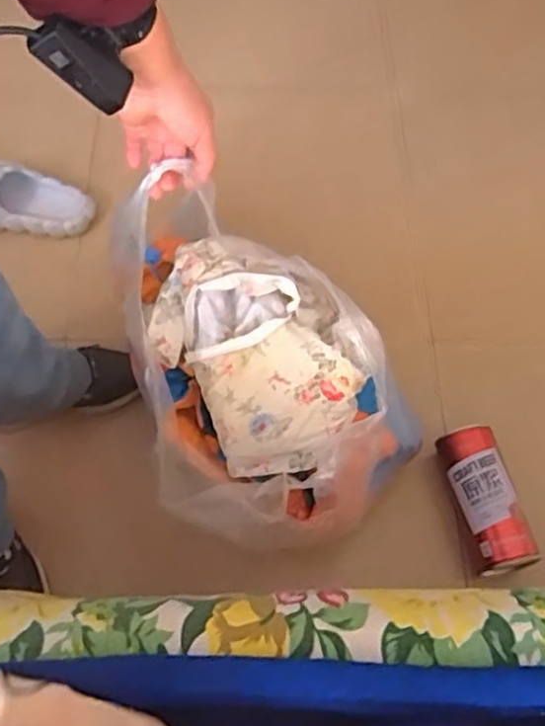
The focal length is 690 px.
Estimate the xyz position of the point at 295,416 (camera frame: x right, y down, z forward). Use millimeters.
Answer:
(27, 63, 819)

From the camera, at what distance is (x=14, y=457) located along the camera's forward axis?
3.613 ft

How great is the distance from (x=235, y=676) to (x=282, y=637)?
4.0cm

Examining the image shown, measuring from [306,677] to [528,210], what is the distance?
254.0 centimetres

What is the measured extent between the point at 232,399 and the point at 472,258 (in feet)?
6.980

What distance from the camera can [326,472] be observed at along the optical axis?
0.726 metres

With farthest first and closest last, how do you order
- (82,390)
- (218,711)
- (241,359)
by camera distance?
(82,390)
(241,359)
(218,711)

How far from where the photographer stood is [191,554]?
1.126 metres

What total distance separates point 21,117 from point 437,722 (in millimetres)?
1320

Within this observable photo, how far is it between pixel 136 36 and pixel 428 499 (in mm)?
777

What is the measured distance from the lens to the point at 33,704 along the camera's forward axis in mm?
378

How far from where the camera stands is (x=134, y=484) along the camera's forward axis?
3.820ft

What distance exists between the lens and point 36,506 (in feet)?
3.563

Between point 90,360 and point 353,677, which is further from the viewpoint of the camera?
point 90,360

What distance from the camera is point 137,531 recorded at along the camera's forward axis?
1.130 meters

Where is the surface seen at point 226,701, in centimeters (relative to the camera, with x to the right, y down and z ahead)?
(-2.7, 19.9, 41.4)

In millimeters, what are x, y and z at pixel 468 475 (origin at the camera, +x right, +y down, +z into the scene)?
(273, 156, 967)

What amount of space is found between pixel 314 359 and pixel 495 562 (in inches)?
14.89

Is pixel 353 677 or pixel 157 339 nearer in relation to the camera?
pixel 353 677

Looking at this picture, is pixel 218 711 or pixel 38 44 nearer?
pixel 218 711

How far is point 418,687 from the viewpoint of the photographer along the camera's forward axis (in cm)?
42.3

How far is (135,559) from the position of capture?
110.5cm

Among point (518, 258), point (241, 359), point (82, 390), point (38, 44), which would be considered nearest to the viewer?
point (38, 44)
